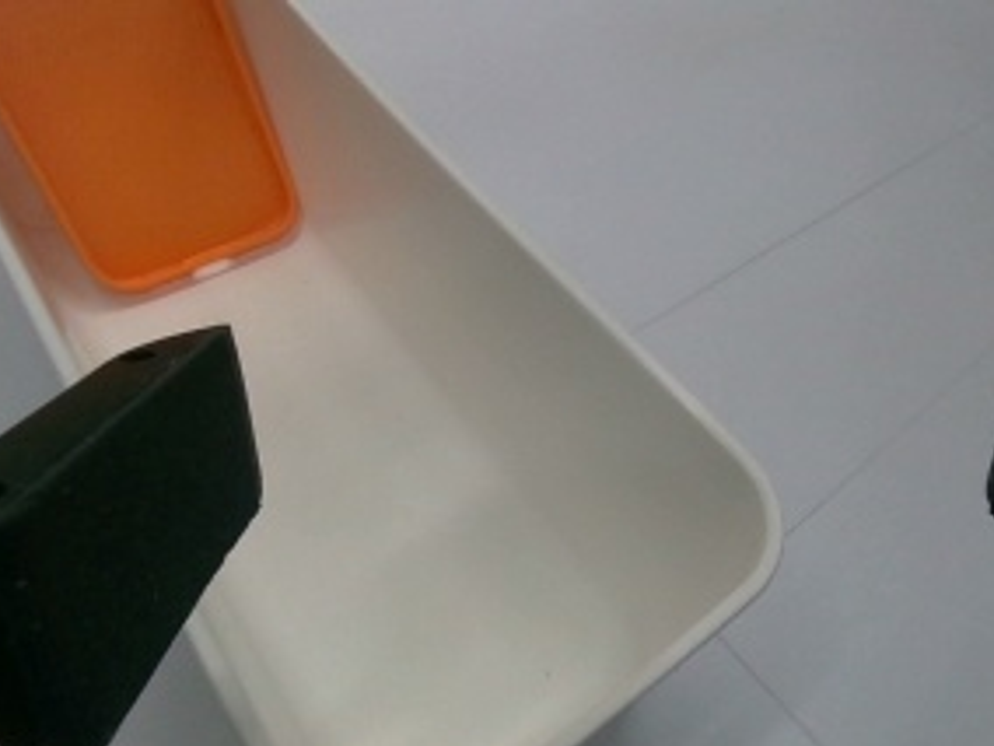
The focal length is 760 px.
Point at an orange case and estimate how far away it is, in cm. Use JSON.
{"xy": [117, 78], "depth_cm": 23.8}
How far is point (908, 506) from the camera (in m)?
0.26
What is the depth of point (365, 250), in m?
0.25
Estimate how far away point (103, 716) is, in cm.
6.5
